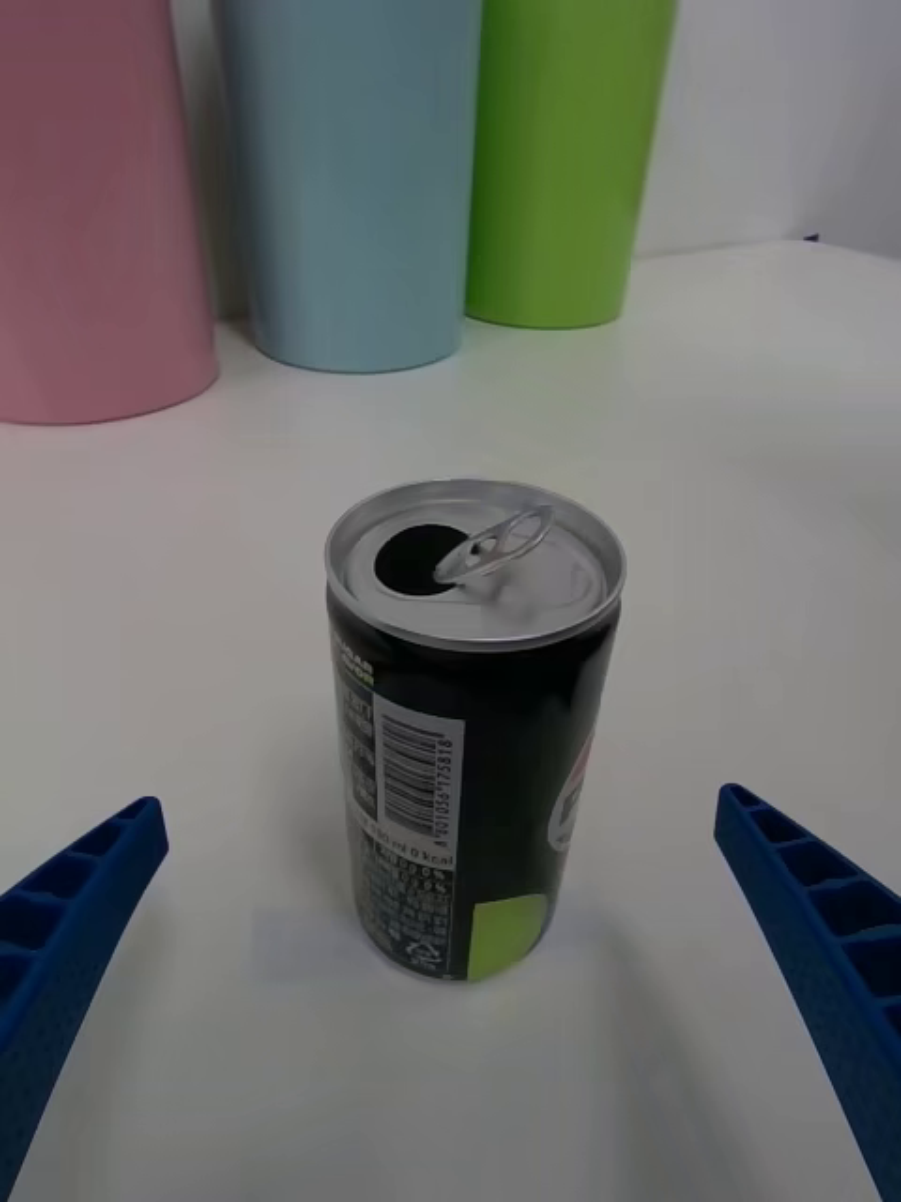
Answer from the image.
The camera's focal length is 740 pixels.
Which side of the pink bin near <102, 269> would you tap to send it toward the middle of the picture, left or right?
Left
If the image were cropped to keep only x < width / 2, would the part of the pink bin near <102, 269> be cut out?
No
